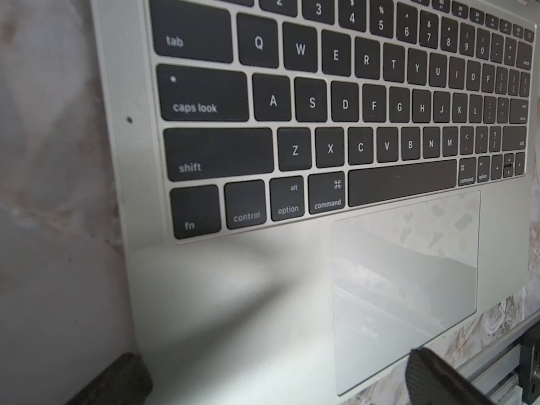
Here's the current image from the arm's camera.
the spot at (x=103, y=264) observed depth: 0.091 m
closer to viewer the spot at (x=440, y=70) vs the spot at (x=23, y=289): the spot at (x=23, y=289)
3D distance between the spot at (x=245, y=136) and the spot at (x=103, y=264): 0.061 m
the spot at (x=460, y=337) vs the spot at (x=191, y=205) depth delta: 0.116 m
depth of the spot at (x=245, y=136): 0.105 m
camera depth of the spot at (x=315, y=4): 0.115 m
